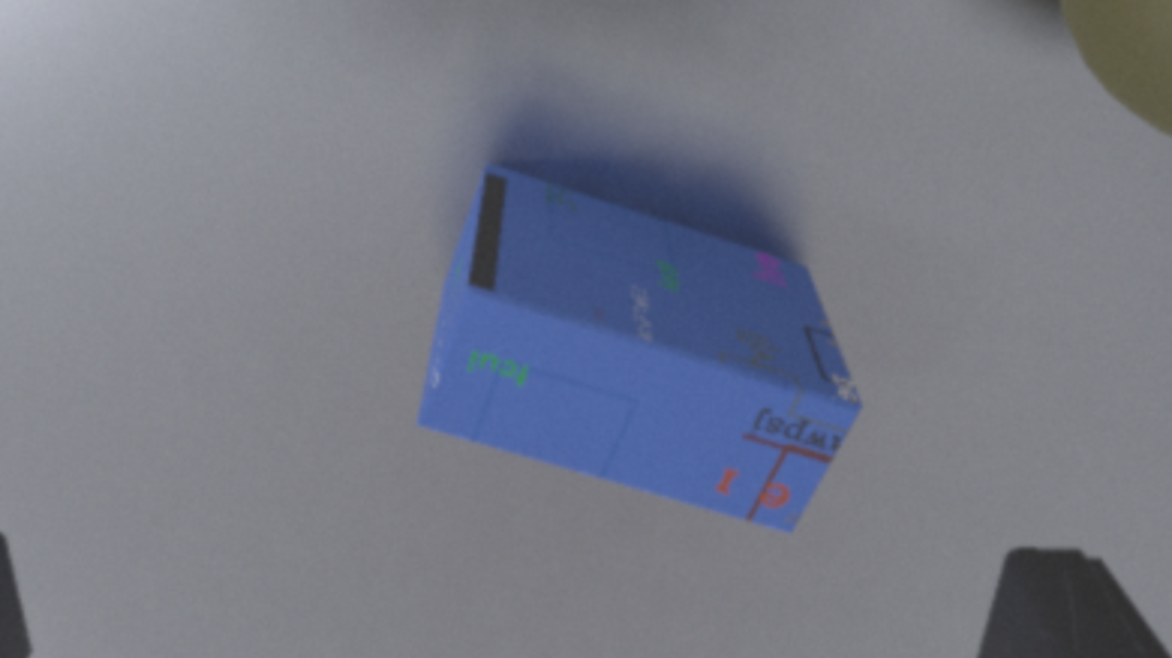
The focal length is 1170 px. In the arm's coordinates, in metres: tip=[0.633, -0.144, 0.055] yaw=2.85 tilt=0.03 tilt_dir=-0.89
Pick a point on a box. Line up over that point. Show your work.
Box: at (638, 353)
Spot straight below the gripper: (537, 149)
Gap right in the picture: about 0.018 m
Gap up in the picture: about -0.014 m
Picture right, in the arm's axes = (cos(yaw), sin(yaw)) = (cos(2.85), sin(2.85)) = (-0.958, 0.287)
Picture up, in the arm's axes = (-sin(yaw), cos(yaw)) = (-0.287, -0.958)
Move = gap right * picture right + gap up * picture up = 0.018 * (-0.958, 0.287) + (-0.014) * (-0.287, -0.958) = (-0.013, 0.019) m
New position = tip + move = (0.633, -0.144) + (-0.013, 0.019) = (0.620, -0.125) m
Distance to move = sqrt((-0.013)^2 + 0.019^2) = 0.023 m
Lined up already (within 0.02 m)? 0.023 >= 0.02, so no
